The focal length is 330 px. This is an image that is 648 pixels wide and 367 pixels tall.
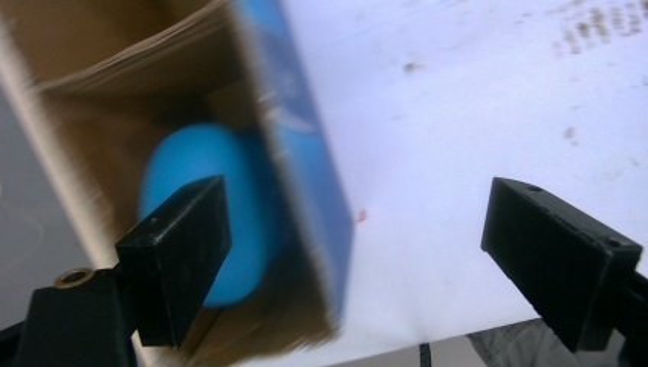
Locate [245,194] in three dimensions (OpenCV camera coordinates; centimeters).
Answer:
(-3.7, 0.5, 15.5)

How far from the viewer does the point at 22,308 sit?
1.264ft

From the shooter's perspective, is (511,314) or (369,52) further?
(511,314)

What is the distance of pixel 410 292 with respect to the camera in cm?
32.1

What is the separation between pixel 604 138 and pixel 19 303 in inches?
24.55

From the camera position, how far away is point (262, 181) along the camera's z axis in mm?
166

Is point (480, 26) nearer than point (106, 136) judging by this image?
No

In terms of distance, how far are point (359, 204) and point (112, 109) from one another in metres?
0.205

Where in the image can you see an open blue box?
[306, 167]

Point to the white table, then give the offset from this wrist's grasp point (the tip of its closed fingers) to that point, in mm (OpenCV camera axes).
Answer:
(459, 115), offset (105, -66, 169)

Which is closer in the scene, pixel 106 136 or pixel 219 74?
pixel 106 136

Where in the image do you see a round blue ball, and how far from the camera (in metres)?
[190,164], 0.152 metres

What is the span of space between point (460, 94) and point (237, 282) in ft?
0.760

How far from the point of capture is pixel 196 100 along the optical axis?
0.276 metres

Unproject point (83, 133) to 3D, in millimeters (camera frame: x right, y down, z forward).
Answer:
(-114, -24, 156)

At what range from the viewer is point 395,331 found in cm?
33.2

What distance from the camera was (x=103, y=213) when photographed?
0.154 m

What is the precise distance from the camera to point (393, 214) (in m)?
0.307

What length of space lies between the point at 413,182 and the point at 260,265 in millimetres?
180

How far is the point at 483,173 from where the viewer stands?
0.952ft
